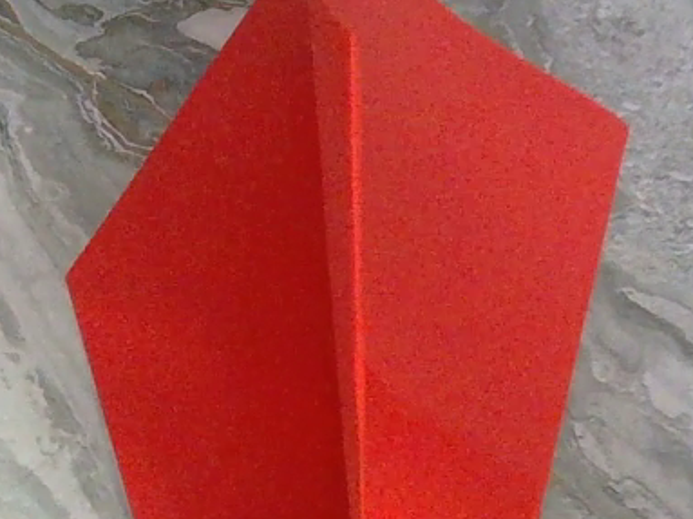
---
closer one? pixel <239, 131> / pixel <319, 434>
pixel <319, 434>
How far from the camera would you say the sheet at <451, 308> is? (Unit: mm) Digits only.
143
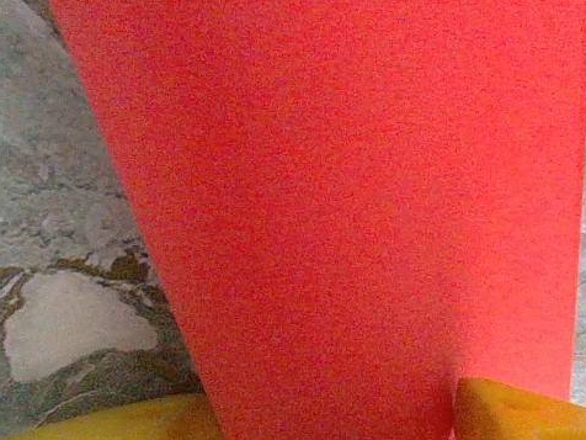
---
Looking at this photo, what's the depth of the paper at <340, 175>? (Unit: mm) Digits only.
75
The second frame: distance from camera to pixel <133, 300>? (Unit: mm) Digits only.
78
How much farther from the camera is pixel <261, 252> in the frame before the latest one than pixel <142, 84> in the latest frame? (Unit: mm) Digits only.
81
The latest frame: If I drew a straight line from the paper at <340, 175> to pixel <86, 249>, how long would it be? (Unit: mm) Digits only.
40
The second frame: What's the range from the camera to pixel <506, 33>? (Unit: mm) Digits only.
81
